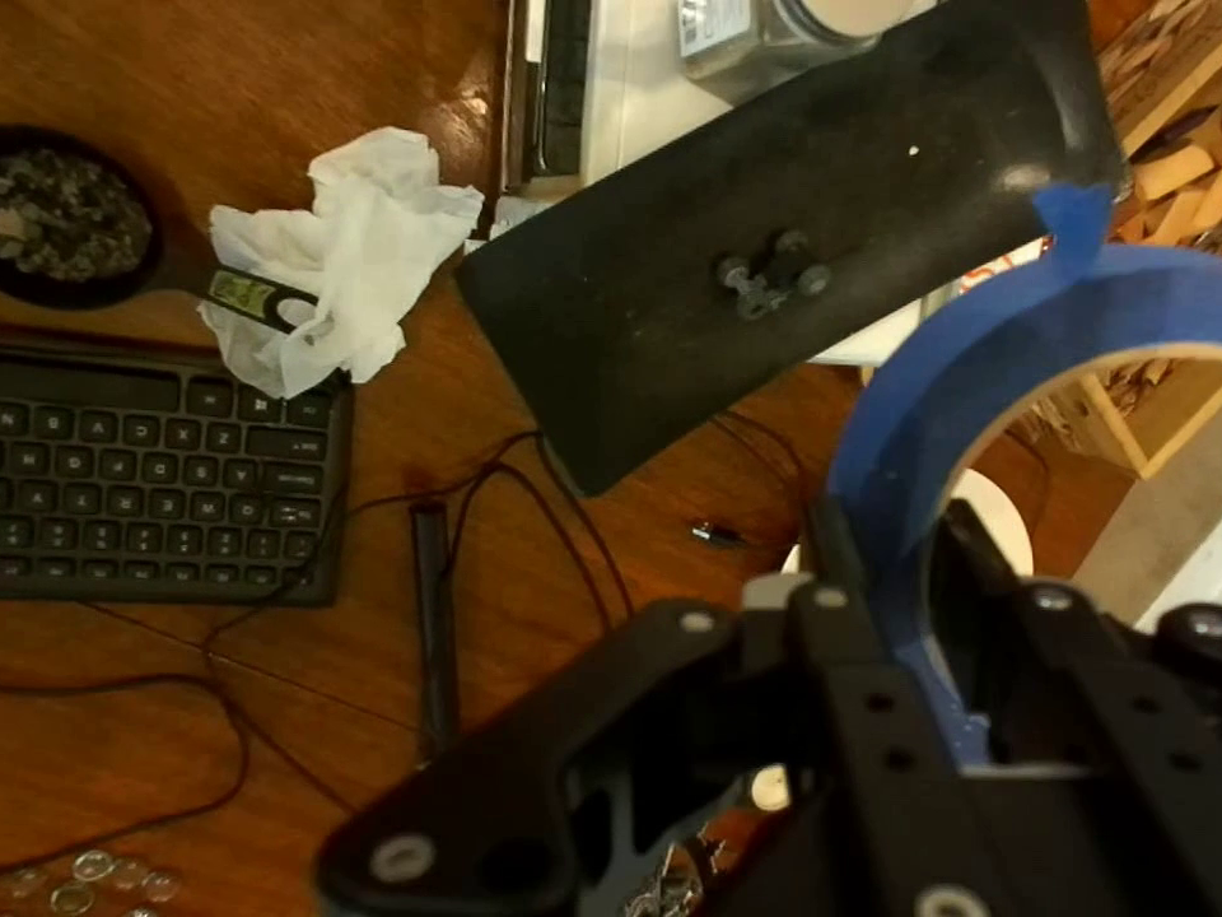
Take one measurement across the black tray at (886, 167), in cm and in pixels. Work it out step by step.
Real size ≈ 25.4 cm
Edges: (514, 386), (1091, 50)
Size in pixels = √((1091 − 514)² + (386 − 50)²) = 668 px
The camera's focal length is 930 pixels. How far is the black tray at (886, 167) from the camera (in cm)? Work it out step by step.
Distance from the camera = focal length × real size ÷ size in pixels = 930 × 25.4 ÷ 668 = 35.4 cm
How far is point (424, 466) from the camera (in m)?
0.56
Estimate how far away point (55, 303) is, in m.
0.45
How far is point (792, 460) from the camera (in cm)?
64.6
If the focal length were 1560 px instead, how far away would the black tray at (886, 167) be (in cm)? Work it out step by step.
Distance from the camera = focal length × real size ÷ size in pixels = 1560 × 25.4 ÷ 668 = 59.3 cm
